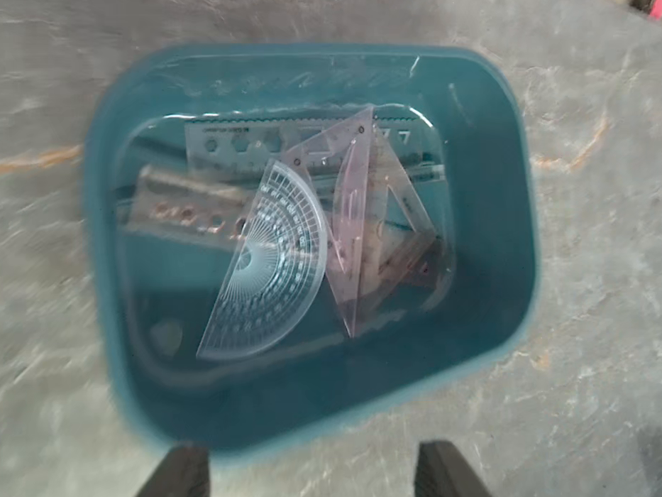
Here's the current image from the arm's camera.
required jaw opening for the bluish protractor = 57 millimetres
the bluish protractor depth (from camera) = 280 millimetres
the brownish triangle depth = 307 millimetres
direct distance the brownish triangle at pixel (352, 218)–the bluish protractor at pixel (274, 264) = 60 millimetres
